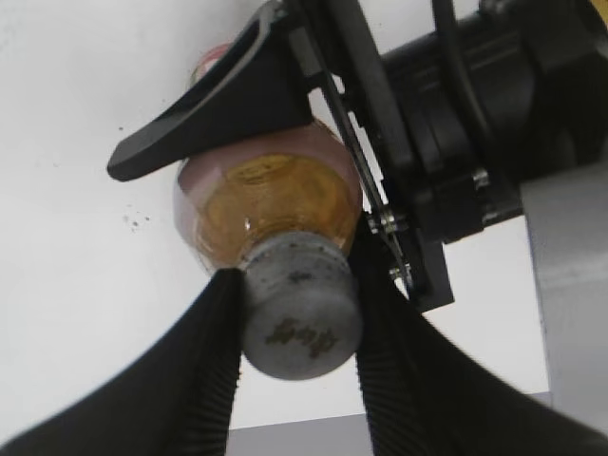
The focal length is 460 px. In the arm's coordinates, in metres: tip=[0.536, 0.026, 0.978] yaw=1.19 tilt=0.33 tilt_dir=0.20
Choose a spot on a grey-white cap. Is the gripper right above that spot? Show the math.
Grey-white cap: pixel (302, 318)
Spot straight below the gripper: (301, 308)
Offset right in the image ≈ -0.002 m
Offset up in the image ≈ 0.014 m (measured parallel to the ground, though from here the point appears below the landing spot)
Image right, in the arm's axes = (cos(yaw), sin(yaw)) = (cos(1.19), sin(1.19)) = (0.372, 0.928)
Image up, in the arm's axes = (-sin(yaw), cos(yaw)) = (-0.928, 0.372)
Move = offset right × image right + offset up × image up = -0.002 × (0.372, 0.928) + 0.014 × (-0.928, 0.372) = (-0.014, 0.003) m
New position = tip + move = (0.536, 0.026) + (-0.014, 0.003) = (0.522, 0.029) m
Length of the move = √((-0.014)² + 0.003²) = 0.014 m
Lined up (within 0.02 m)? 0.014 < 0.02, so yes
